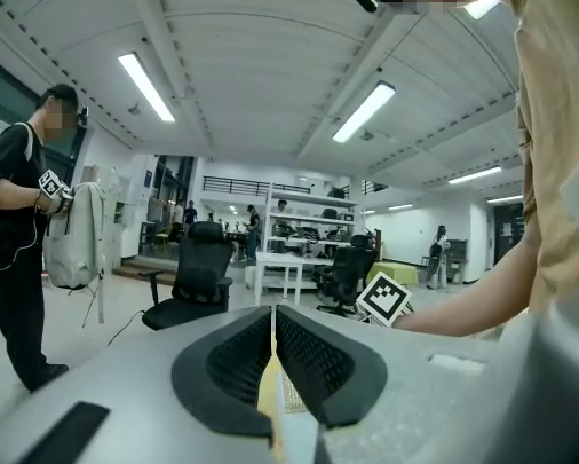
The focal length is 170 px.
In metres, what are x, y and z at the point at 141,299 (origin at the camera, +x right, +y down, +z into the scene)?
(-2.125, 1.035, 1.944)

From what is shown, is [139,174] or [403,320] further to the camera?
[139,174]

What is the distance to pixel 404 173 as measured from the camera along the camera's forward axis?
13.239 ft

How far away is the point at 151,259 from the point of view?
3.200 meters

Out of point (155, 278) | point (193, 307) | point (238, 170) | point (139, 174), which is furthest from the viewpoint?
point (238, 170)

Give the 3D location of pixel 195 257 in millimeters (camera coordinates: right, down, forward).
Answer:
(-847, 239, 1426)

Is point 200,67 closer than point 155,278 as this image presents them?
No

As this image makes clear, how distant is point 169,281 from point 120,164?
285.2 centimetres

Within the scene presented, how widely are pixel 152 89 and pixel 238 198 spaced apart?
152.88 inches

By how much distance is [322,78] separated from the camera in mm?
1626

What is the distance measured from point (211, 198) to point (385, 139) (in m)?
4.814

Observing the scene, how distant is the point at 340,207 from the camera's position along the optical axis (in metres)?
3.930

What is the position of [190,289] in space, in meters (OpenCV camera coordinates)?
(-0.863, 0.521, 1.359)

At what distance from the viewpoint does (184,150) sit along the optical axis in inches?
127.44

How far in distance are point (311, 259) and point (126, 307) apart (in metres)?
3.187

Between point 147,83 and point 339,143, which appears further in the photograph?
point 339,143

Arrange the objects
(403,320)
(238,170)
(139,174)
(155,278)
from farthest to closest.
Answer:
1. (238,170)
2. (139,174)
3. (155,278)
4. (403,320)

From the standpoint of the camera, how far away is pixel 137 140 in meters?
2.907

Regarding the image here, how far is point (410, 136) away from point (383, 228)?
12.615ft

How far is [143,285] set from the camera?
2.398m

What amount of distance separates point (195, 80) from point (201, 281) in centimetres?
246.5

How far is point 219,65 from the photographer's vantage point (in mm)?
1401

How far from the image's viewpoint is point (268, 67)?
4.844ft
